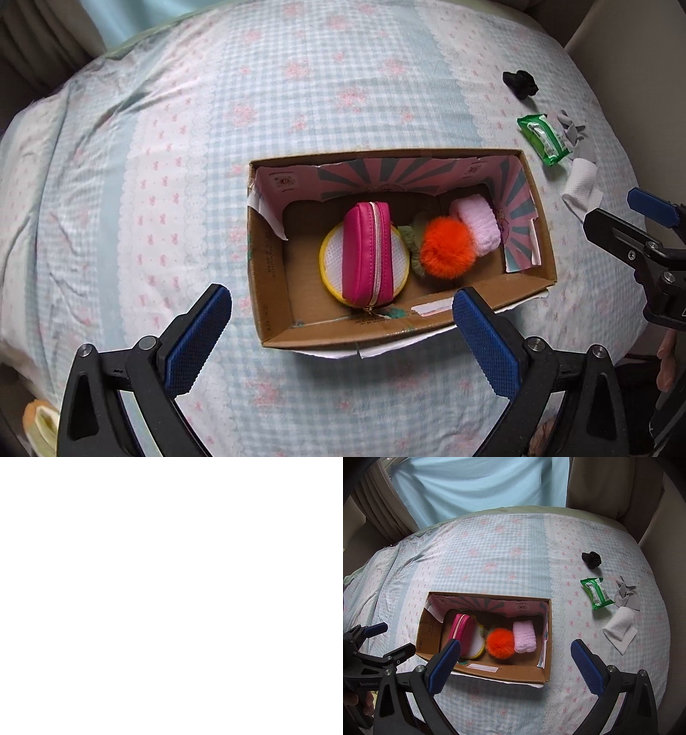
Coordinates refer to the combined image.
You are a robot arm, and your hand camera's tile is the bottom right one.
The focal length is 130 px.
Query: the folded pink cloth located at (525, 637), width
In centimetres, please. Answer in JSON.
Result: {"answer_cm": 4.9}
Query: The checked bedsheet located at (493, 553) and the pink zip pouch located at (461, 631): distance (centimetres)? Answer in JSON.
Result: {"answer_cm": 30.4}
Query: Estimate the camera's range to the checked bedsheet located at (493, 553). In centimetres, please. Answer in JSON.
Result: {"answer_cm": 44.8}
